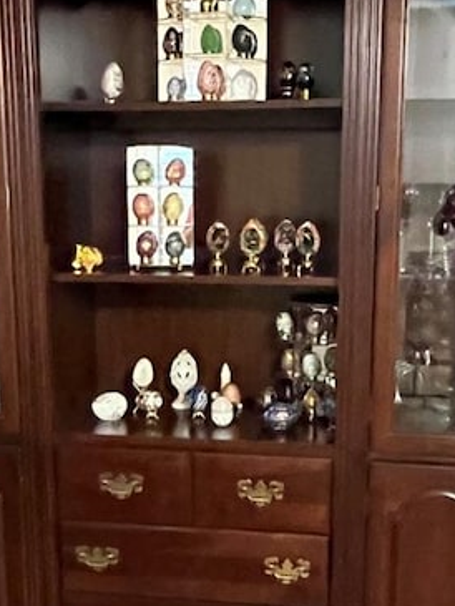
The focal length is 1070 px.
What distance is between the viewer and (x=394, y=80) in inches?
92.7

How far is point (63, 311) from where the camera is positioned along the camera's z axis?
269 cm

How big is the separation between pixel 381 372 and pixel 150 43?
1.09 m

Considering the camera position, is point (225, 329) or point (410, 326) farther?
point (225, 329)

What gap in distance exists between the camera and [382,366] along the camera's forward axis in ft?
7.95

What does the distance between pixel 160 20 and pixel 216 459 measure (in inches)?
41.6

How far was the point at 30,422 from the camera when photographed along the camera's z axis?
2594mm

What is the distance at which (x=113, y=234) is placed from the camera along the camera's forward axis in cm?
294

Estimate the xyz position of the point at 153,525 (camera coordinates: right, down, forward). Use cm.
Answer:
(-18, 55, 259)

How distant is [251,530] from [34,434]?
1.92 feet

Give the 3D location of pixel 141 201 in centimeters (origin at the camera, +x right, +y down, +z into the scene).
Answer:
(-22, -25, 274)

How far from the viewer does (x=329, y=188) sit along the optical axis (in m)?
2.81

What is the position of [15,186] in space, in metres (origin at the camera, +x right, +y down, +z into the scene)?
(-0.49, -0.27, 2.52)

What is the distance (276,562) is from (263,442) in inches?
11.7

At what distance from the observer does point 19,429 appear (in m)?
2.60

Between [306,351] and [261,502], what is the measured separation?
0.44 meters

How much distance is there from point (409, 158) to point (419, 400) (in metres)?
0.55

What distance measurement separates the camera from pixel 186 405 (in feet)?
9.16

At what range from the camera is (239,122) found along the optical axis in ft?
9.29
